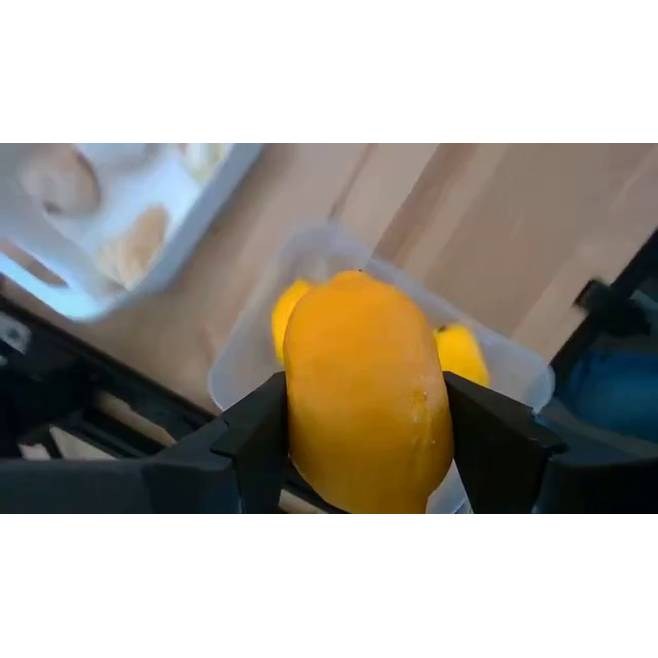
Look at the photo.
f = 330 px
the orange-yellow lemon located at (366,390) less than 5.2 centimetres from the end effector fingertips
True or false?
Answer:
true
